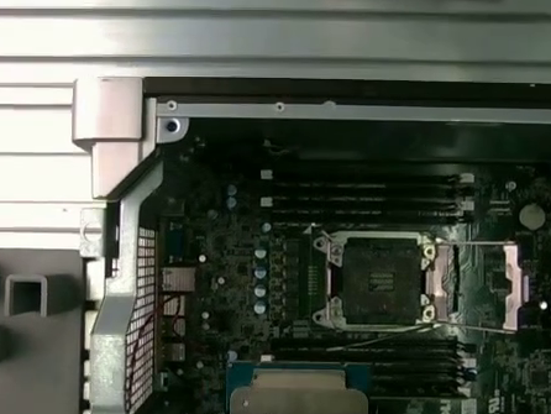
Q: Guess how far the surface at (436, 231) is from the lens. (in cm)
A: 37 cm
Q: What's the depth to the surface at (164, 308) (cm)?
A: 34 cm
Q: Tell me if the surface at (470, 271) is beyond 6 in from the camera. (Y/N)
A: Y
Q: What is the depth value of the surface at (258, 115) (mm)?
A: 229 mm
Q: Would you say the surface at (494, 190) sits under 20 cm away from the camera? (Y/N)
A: N
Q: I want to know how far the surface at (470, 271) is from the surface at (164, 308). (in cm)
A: 23 cm
